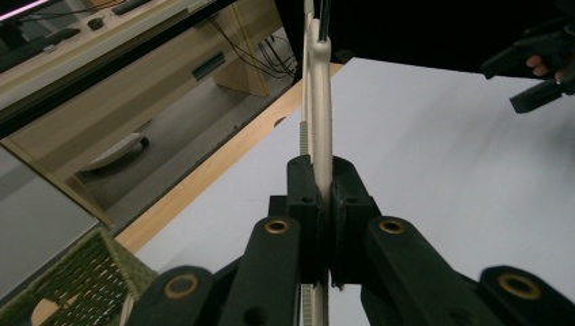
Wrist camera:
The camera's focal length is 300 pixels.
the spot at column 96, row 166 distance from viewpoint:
170.1 centimeters
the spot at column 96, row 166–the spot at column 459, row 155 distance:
186.3 centimeters
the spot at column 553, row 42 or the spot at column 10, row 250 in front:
the spot at column 553, row 42
